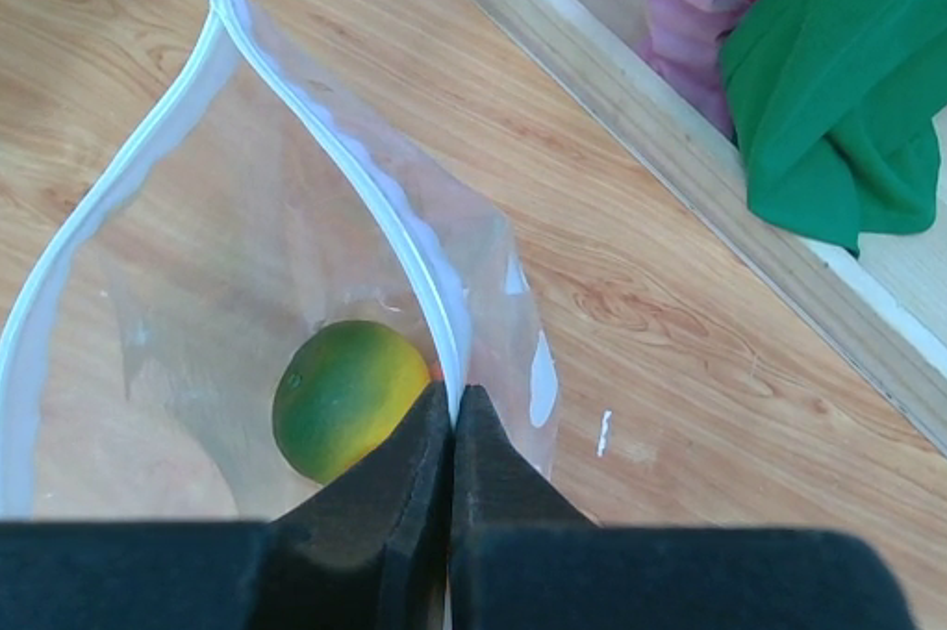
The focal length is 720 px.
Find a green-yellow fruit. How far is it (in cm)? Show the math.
Location: (354, 378)
Edge pixels: (283, 452), (400, 336)
Apparent size = √((400 − 283)² + (452 − 336)²) = 165 px
Physical size ≈ 6.8 cm
Distance = focal length × physical size / apparent size = 720 × 6.8 / 165 = 29.7 cm
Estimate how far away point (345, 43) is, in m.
0.44
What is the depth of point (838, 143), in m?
0.42
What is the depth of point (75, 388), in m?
0.36
